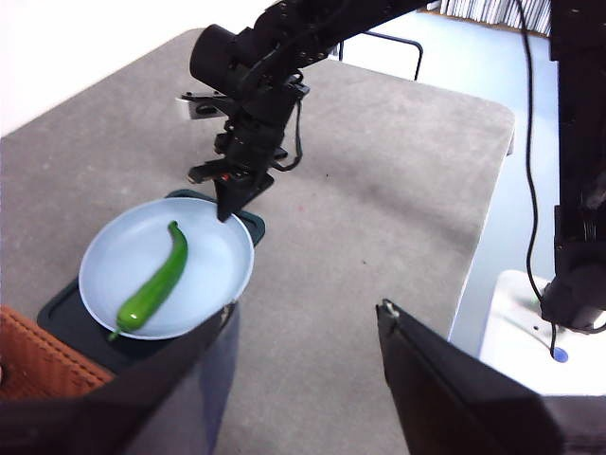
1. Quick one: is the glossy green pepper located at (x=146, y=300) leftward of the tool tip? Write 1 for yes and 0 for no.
1
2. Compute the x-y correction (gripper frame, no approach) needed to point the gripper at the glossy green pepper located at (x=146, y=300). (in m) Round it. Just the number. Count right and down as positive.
-0.19, 0.18
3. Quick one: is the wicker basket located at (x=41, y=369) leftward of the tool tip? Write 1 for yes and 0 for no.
1
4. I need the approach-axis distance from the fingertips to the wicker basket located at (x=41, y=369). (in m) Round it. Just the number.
0.25
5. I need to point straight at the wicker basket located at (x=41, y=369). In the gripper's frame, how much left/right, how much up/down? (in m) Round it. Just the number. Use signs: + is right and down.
-0.27, 0.21
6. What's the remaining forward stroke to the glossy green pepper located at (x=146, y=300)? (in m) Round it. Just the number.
0.33
